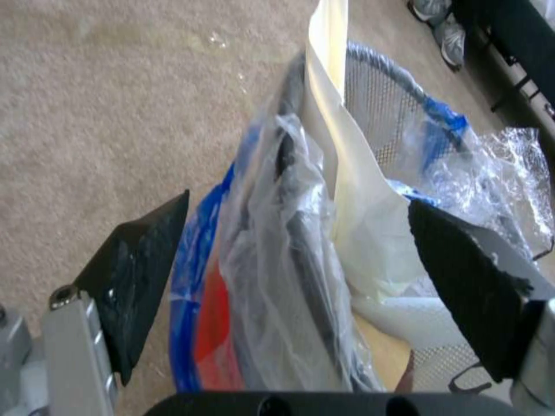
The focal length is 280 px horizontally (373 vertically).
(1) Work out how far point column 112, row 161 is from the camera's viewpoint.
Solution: It's 36 cm away.
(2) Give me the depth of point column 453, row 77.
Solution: Roughly 143 cm from the viewpoint.
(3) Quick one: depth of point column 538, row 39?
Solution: I'd estimate 143 cm.
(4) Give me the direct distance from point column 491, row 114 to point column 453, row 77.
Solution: I get 31 cm.
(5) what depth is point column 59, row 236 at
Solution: It's roughly 30 cm from the lens.
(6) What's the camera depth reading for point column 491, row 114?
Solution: It's about 153 cm away.
